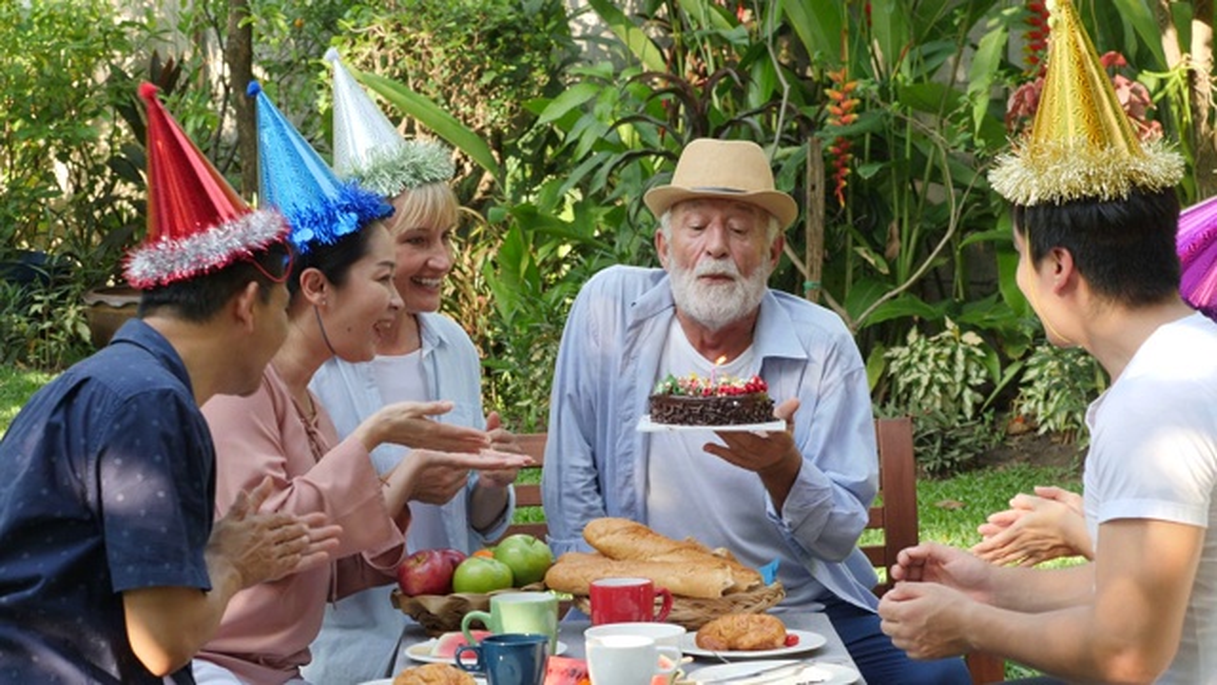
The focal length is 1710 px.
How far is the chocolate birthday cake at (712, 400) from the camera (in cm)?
386.7
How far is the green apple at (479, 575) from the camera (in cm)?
334.3
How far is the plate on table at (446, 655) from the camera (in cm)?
314.6
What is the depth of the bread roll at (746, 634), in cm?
309.0
